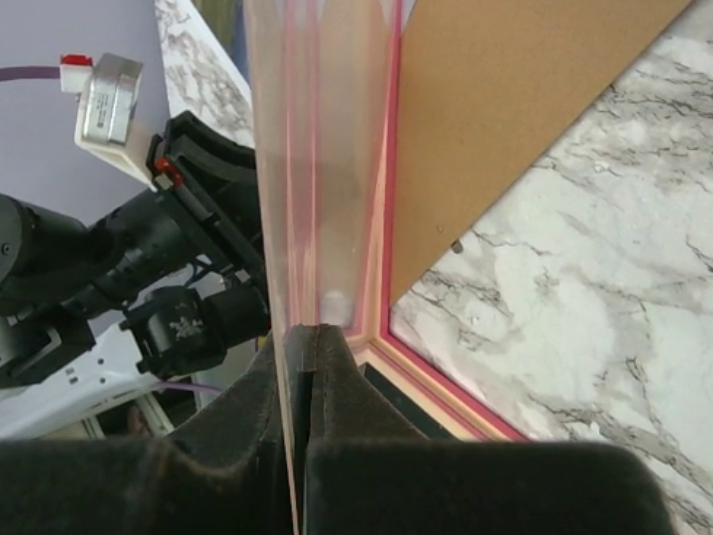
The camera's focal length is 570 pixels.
1. What's the distance from my viewpoint to the point at (381, 385)? Report lengths in mm.
Looks like 464 millimetres.
2. The point at (578, 207) is less than 100 millimetres from camera, true? Write 1 for yes and 0 for no.
0
3. Distance from camera to the point at (511, 229): does it exceed 800 millimetres? Write 1 for yes and 0 for no.
0
4. For my depth test, please say which of the point at (534, 392) and the point at (388, 529) is the farther object.
The point at (534, 392).
